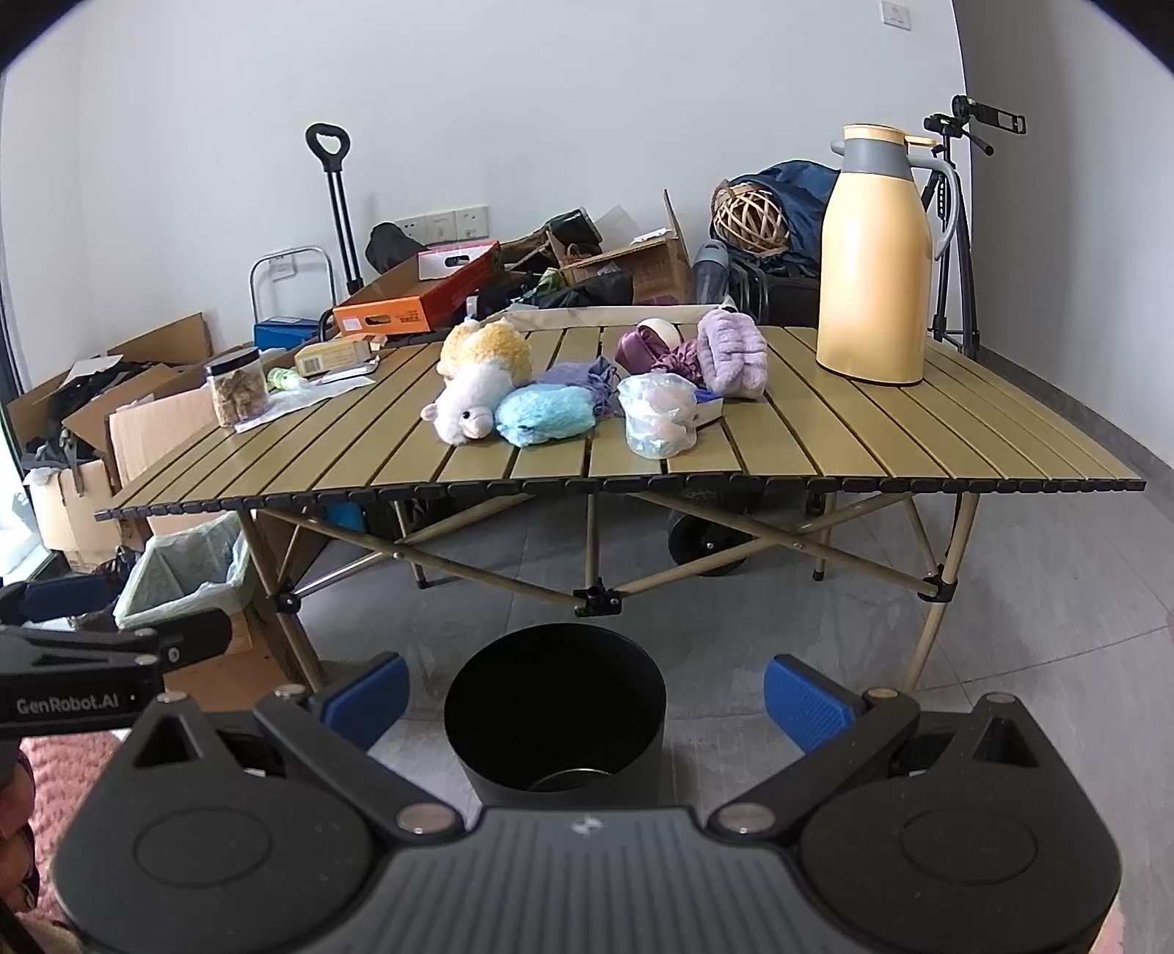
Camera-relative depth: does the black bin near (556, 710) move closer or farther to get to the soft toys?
Closer
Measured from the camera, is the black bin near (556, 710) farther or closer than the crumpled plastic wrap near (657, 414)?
Farther
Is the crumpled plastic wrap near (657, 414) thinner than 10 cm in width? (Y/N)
Y
